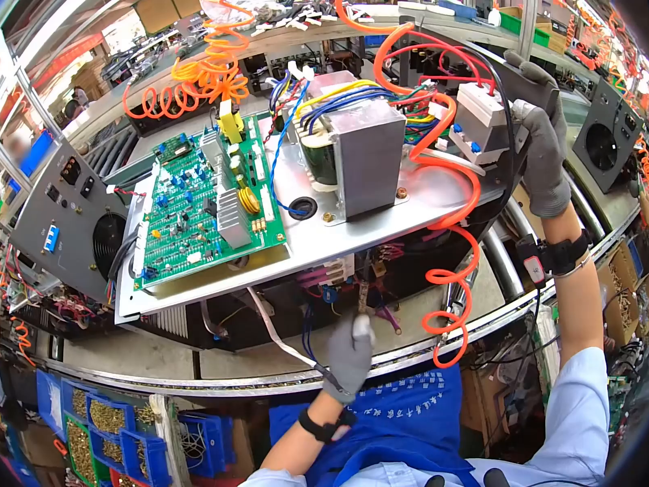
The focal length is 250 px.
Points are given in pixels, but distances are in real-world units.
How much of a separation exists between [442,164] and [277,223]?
0.191 metres

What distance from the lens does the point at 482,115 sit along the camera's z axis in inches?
7.11

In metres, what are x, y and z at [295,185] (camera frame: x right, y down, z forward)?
(-0.037, -0.074, 0.312)

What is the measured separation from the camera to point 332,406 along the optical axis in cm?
30.0

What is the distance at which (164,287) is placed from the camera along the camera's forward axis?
0.230 m

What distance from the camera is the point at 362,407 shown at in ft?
1.533

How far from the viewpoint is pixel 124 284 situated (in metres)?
0.236

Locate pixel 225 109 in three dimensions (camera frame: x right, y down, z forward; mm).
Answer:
(-123, -168, 262)

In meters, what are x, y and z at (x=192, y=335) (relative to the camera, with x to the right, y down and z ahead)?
(-0.239, 0.172, 0.388)

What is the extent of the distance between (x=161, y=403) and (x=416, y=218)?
0.612m

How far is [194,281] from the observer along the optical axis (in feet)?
0.760

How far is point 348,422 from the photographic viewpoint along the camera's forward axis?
13.34 inches

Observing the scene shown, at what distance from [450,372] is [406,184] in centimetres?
48.5

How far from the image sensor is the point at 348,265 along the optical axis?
1.193 ft

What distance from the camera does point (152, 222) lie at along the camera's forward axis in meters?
0.250
